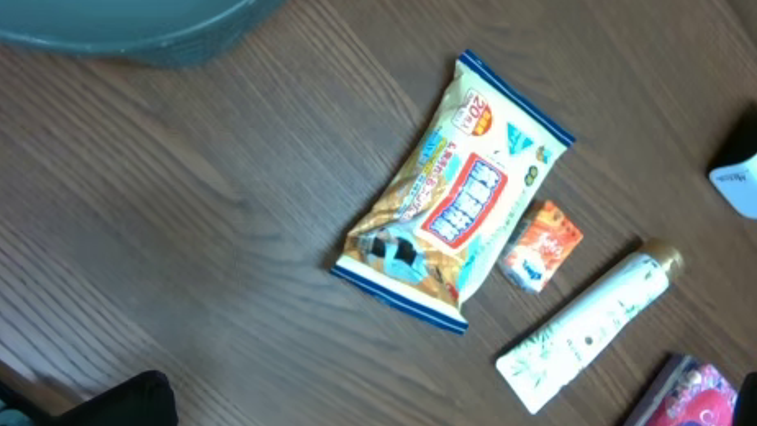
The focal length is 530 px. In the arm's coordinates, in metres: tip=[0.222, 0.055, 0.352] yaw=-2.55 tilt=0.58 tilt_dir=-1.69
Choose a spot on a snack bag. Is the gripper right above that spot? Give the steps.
Snack bag: at (426, 240)
Where the gripper would land: (264, 243)
Error right in the picture ≈ 0.131 m
Error up in the picture ≈ 0.002 m
Picture right, in the arm's axes = (cos(yaw), sin(yaw)) = (cos(-2.55), sin(-2.55)) = (-0.830, -0.558)
Picture up, in the arm's axes = (-sin(yaw), cos(yaw)) = (0.558, -0.830)
Move = error right × picture right + error up × picture up = 0.131 × (-0.830, -0.558) + 0.002 × (0.558, -0.830) = (-0.108, -0.075) m
New position = tip + move = (0.222, 0.055) + (-0.108, -0.075) = (0.114, -0.020) m
Length of the move = √((-0.108)² + (-0.075)²) = 0.131 m
Lined up (within 0.02 m)? 0.131 ≥ 0.02, so no
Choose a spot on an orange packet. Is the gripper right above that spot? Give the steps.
Orange packet: at (546, 240)
Where the gripper would land: (264, 243)
Error right in the picture ≈ 0.247 m
Error up in the picture ≈ 0.002 m
Picture right, in the arm's axes = (cos(yaw), sin(yaw)) = (cos(-2.55), sin(-2.55)) = (-0.830, -0.558)
Picture up, in the arm's axes = (-sin(yaw), cos(yaw)) = (0.558, -0.830)
Move = error right × picture right + error up × picture up = 0.247 × (-0.830, -0.558) + 0.002 × (0.558, -0.830) = (-0.204, -0.139) m
New position = tip + move = (0.222, 0.055) + (-0.204, -0.139) = (0.018, -0.084) m
Length of the move = √((-0.204)² + (-0.139)²) = 0.247 m
Lined up (within 0.02 m)? 0.247 ≥ 0.02, so no
